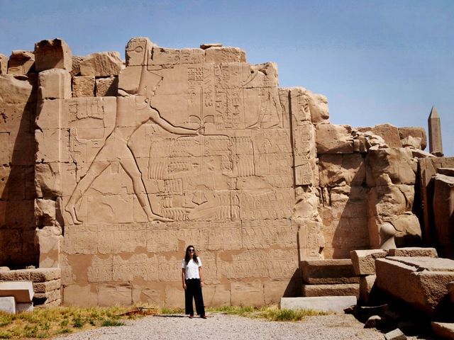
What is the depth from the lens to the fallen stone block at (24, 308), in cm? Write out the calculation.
Edge pixels: (15, 308), (33, 306)
Physical size parallel to the image plane ≈ 31.5 cm
Size in the image = √((33 - 15)² + (308 - 306)²) = 18 px
Focal length ≈ 550 px
Depth = focal length × physical size / size in the image = 550 × 31.5 / 18 = 962.5 cm
